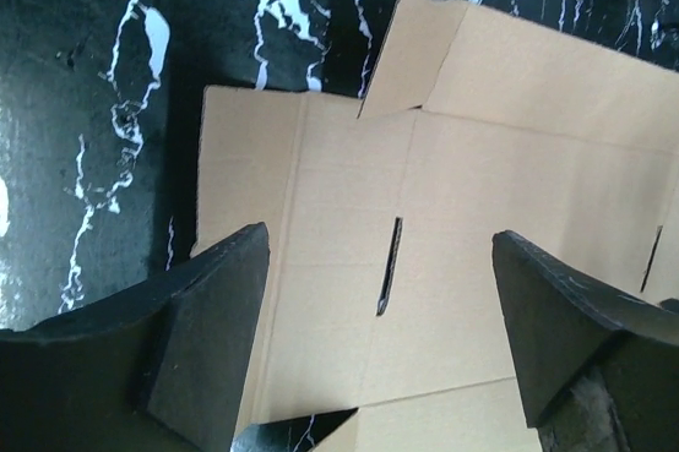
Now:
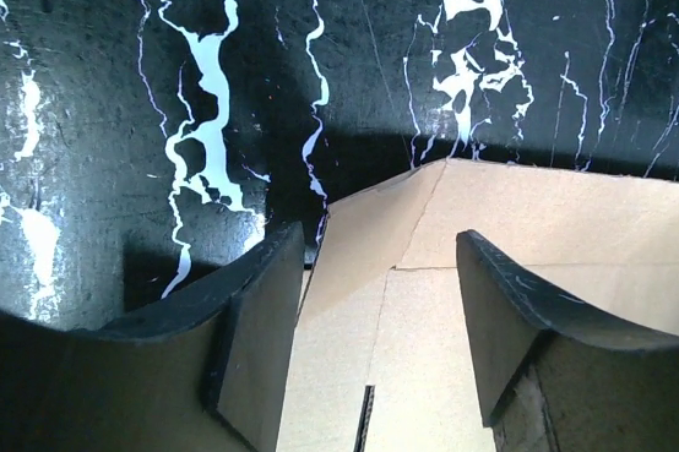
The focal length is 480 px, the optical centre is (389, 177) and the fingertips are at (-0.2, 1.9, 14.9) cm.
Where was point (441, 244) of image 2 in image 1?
[459, 91]
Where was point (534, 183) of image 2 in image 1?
[532, 37]
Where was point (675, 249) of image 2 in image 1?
[641, 133]
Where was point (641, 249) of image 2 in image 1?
[609, 128]
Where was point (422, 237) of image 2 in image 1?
[445, 78]
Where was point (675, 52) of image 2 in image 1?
out of view
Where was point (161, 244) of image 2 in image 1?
[245, 58]
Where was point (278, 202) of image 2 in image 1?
[336, 36]
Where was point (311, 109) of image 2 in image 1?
out of view
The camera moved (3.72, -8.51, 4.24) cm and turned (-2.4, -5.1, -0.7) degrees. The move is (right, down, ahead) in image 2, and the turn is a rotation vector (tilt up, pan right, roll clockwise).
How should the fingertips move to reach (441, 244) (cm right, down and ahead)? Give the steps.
Match in image 1: (459, 91)
Lens distortion: small
With the camera's turn undone = (459, 91) rotated by (2.4, 5.1, 0.7) degrees = (505, 70)
Parallax in y = 70 - 244 = -174 px
Pixels from centre = 70 - 177 = -107 px
Depth = (focal length × move down - pixels from centre × move ahead) / parallax = (480 × (-8.51) - (-107) × 4.24) / (-174) = (-4084.8 - (-453.68)) / (-174) = -3631.12 / (-174) = 20.9 cm
Right of the camera = (x - centre x) × depth / focal length = (441 - 389) × 20.9 / 480 = 2.3 cm
Down from the camera = (y - centre y) × depth / focal length = (244 - 177) × 20.9 / 480 = 2.9 cm
From the fingertips = (right, down, depth) - fingertips = (2.3, 2.9, 20.9) - (-0.2, 1.9, 14.9) = (2.5, 1.0, 6.0) cm
Between the fingers? no
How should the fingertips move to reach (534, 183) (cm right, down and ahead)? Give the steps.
Match in image 1: (532, 37)
Lens distortion: small
With the camera's turn undone = (532, 37) rotated by (2.4, 5.1, 0.7) degrees = (584, 12)
Parallax in y = 12 - 183 = -171 px
Pixels from centre = 12 - 177 = -165 px
Depth = (focal length × move down - pixels from centre × move ahead) / parallax = (480 × (-8.51) - (-165) × 4.24) / (-171) = (-4084.8 - (-699.6)) / (-171) = -3385.2 / (-171) = 19.8 cm
Right of the camera = (x - centre x) × depth / focal length = (534 - 389) × 19.8 / 480 = 6.0 cm
Down from the camera = (y - centre y) × depth / focal length = (183 - 177) × 19.8 / 480 = 0.2 cm
From the fingertips = (right, down, depth) - fingertips = (6.0, 0.2, 19.8) - (-0.2, 1.9, 14.9) = (6.2, -1.7, 4.9) cm
Between the fingers? no
